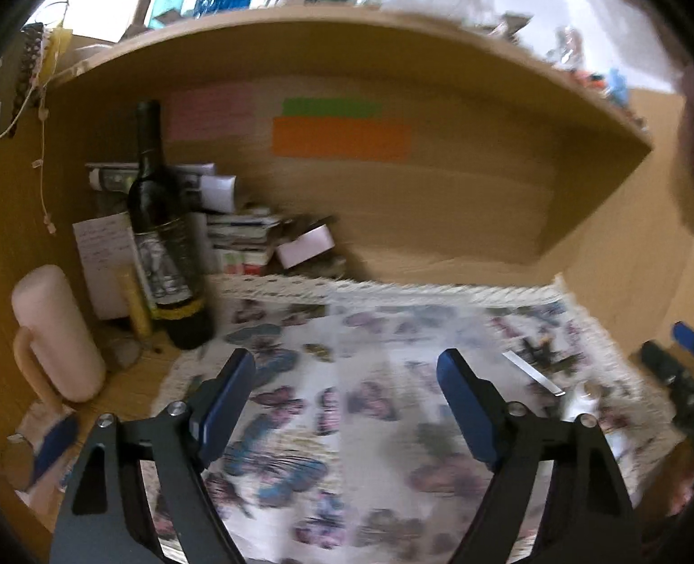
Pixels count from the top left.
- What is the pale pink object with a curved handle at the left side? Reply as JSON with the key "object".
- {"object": "mug"}
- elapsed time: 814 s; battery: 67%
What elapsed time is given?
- The elapsed time given is 814 s.
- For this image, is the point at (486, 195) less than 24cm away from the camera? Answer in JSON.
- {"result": false}
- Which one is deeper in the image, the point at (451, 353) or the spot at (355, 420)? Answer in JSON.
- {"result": "spot at (355, 420)"}
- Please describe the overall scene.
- A wooden desk nook with a curved shelf above holds a lace-edged covering printed with butterflies. Various items, papers and small clutter sit around its edges, and colored paper is stuck to the back panel. Two dark gripper fingers reach in from the bottom of the view.
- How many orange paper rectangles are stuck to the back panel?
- There is one orange paper rectangle on the back panel.
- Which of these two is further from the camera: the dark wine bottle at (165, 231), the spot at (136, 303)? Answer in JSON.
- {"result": "spot at (136, 303)"}
